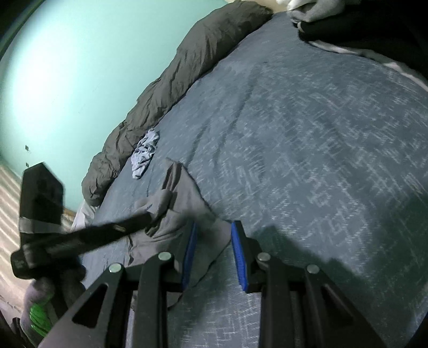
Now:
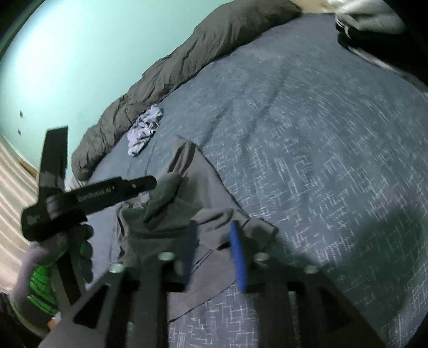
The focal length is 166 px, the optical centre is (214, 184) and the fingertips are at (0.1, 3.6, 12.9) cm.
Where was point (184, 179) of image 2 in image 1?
[174, 194]
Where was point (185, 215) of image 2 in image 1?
[175, 221]
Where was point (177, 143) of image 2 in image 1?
[167, 164]
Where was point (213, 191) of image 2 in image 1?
[194, 200]
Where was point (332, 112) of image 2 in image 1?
[284, 115]
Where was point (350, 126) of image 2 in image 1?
[298, 124]
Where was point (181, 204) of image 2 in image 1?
[172, 214]
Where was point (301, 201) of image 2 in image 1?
[254, 199]
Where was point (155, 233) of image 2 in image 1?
[155, 239]
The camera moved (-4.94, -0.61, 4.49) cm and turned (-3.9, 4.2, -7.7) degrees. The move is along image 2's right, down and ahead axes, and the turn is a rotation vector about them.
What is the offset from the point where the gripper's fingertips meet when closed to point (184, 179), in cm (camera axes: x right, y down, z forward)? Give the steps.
In image 1: (174, 194)
Lens distortion: small
Corrected for the turn = (174, 194) rotated by (3.9, -4.2, 7.7) degrees = (161, 176)
Shift in x = 161 - 184 = -23 px
Pixels from centre = 161 - 214 = -53 px
Depth = (focal length * move right - pixels from centre * move ahead) / shift = (166 * (-4.94) - (-53) * 4.49) / (-23) = (-820.04 - (-237.97)) / (-23) = -582.07 / (-23) = 25.3 cm
Right of the camera = (x - centre x) * depth / focal length = (184 - 214) * 25.3 / 166 = -4.6 cm
Down from the camera = (y - centre y) * depth / focal length = (179 - 184) * 25.3 / 166 = -0.8 cm
From the fingertips = (right, down, depth) - fingertips = (-4.6, -0.8, 25.3) - (0.1, 3.6, 12.9) = (-4.7, -4.4, 12.4) cm
If I closed now, would that point be between the fingertips? no
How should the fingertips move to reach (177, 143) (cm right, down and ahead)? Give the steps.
In image 1: (167, 164)
Lens distortion: small
Corrected for the turn = (167, 164) rotated by (3.9, -4.2, 7.7) degrees = (157, 145)
Shift in x = 157 - 177 = -20 px
Pixels from centre = 157 - 214 = -57 px
Depth = (focal length * move right - pixels from centre * move ahead) / shift = (166 * (-4.94) - (-57) * 4.49) / (-20) = (-820.04 - (-255.93)) / (-20) = -564.11 / (-20) = 28.2 cm
Right of the camera ~ -6.4 cm
Down from the camera ~ -7.3 cm
From the fingertips = (right, down, depth) - fingertips = (-6.4, -7.3, 28.2) - (0.1, 3.6, 12.9) = (-6.5, -10.9, 15.3) cm
If I closed now, would that point be between the fingertips? no
